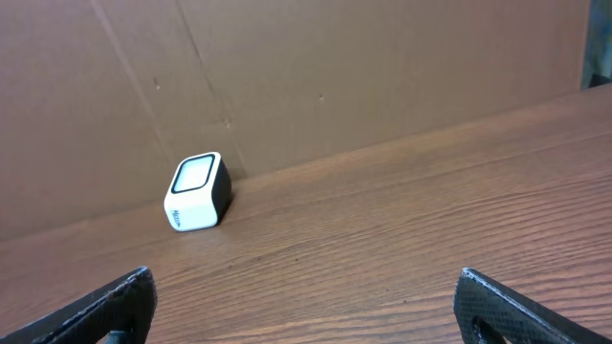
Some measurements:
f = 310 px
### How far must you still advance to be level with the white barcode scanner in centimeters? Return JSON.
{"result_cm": 36.3}

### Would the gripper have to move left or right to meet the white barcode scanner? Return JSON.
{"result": "left"}

